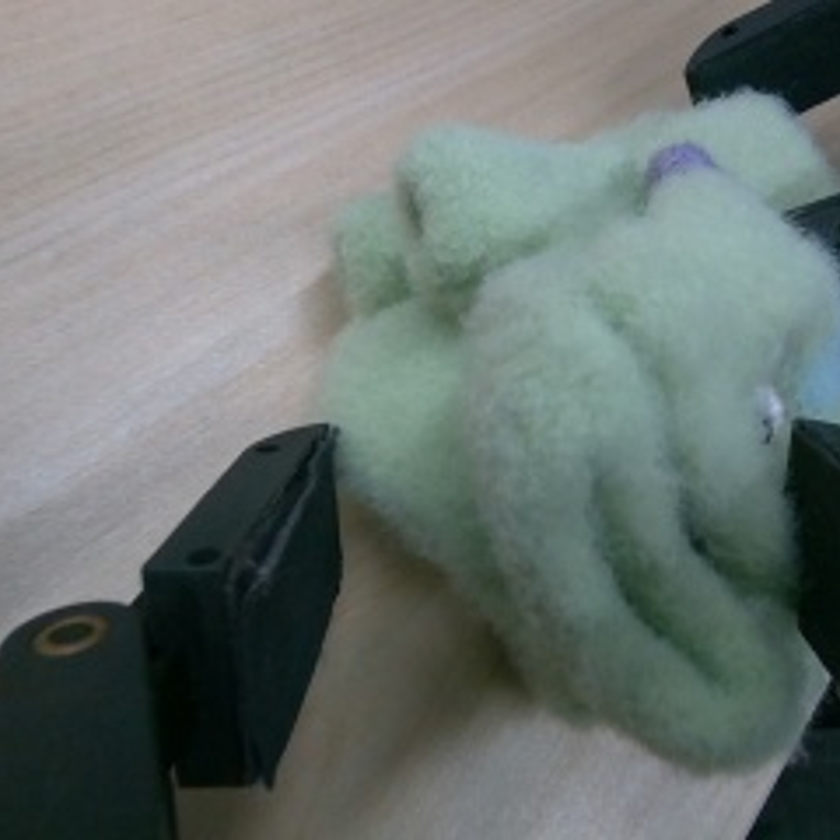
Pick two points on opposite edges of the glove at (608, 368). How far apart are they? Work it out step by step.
True size ≈ 9.1 cm
Edges: (582, 143), (653, 748)
Apparent size = √((653 - 582)² + (748 - 143)²) = 609 px
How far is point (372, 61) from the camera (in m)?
0.153
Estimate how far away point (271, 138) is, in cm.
13.7
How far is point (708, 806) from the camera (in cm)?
12.3
